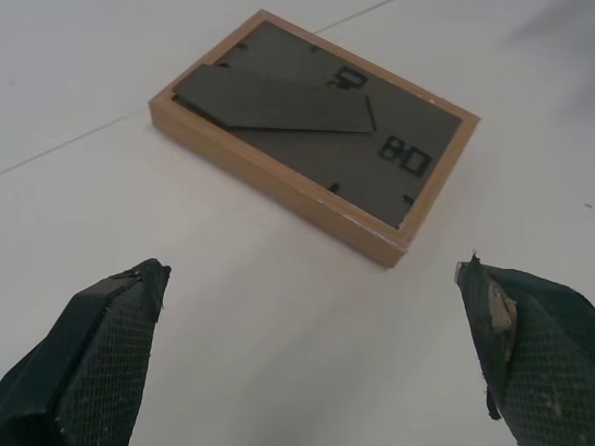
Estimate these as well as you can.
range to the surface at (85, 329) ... 65mm
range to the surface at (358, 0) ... 335mm
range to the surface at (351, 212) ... 216mm
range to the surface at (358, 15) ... 326mm
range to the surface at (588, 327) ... 67mm
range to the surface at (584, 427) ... 62mm
